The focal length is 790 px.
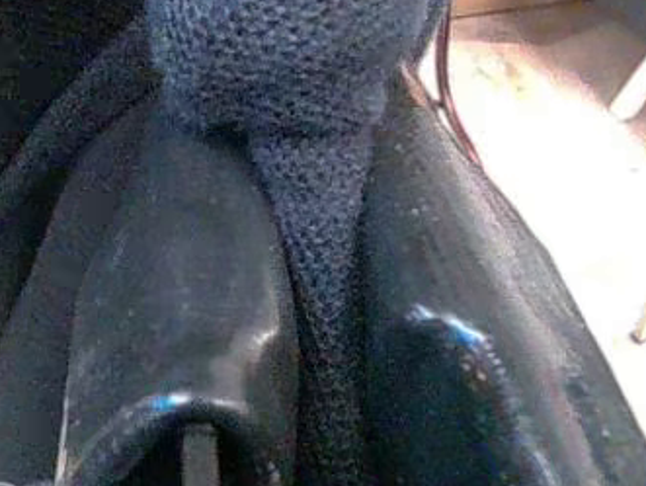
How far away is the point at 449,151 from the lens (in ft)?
0.229

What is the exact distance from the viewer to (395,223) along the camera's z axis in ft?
0.206

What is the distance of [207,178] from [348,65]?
1.4 cm

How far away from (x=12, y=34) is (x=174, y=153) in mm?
37

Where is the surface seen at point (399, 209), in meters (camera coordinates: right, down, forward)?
(0.006, -0.003, 0.064)

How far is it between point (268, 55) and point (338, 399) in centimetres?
2.7

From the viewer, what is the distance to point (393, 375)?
0.200 feet

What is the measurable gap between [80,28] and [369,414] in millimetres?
56

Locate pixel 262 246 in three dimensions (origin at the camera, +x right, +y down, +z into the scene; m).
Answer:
(-0.005, 0.000, 0.061)

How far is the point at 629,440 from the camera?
0.216 feet

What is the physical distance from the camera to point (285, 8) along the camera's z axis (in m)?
0.060

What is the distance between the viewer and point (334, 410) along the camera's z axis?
63 millimetres

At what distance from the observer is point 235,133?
66mm

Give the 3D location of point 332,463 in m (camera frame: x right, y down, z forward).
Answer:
(0.001, 0.017, 0.063)

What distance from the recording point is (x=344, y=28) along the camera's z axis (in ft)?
0.201

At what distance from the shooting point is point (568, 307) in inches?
2.62
